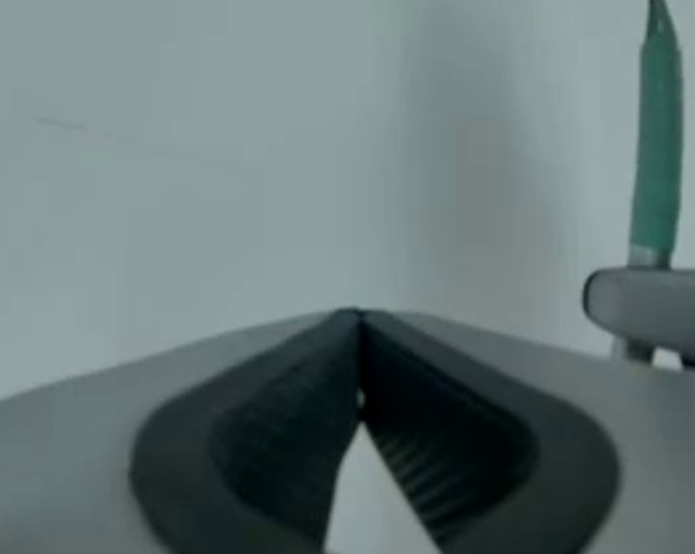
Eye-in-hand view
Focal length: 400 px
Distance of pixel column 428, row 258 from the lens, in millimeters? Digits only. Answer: 374
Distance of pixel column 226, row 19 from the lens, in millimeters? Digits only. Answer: 263
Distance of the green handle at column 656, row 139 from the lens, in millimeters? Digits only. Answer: 145
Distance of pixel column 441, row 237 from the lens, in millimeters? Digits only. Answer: 374
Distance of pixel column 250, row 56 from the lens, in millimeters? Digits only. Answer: 278
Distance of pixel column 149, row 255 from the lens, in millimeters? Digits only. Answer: 298
